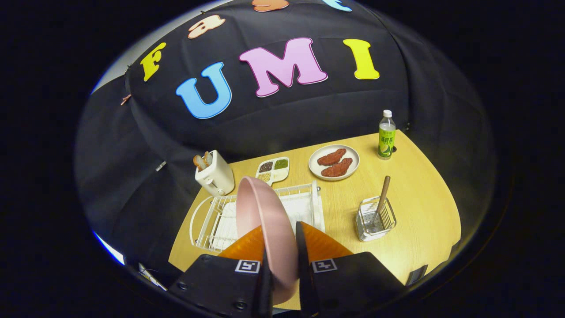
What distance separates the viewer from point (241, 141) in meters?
0.748

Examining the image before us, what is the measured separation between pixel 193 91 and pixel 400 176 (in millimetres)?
985

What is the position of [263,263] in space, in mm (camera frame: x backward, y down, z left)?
(-71, 73, 14)

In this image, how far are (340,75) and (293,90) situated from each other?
24.6cm

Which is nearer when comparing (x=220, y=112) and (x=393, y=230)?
(x=393, y=230)

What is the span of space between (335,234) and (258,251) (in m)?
0.332

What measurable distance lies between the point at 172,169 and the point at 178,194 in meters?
0.217

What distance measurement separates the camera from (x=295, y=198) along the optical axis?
468 millimetres

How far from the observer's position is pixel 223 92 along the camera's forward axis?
552 mm

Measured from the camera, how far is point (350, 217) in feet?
1.185

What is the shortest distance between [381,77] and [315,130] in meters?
0.516

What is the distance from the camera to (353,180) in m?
0.457

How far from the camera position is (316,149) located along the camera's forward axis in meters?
0.659

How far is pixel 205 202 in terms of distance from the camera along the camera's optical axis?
0.615 meters

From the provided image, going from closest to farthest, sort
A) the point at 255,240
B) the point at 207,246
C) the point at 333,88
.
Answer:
1. the point at 255,240
2. the point at 207,246
3. the point at 333,88

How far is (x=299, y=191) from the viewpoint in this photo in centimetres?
49.3

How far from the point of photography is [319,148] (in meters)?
0.656

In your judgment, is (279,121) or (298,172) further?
(279,121)

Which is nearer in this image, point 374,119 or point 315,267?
point 315,267

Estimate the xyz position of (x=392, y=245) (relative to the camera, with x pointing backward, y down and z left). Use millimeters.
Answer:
(-238, 242, -279)

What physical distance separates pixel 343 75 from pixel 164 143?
3.770 feet

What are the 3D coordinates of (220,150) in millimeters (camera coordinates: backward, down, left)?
(-786, -97, 385)

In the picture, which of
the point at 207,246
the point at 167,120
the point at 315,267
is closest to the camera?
the point at 315,267
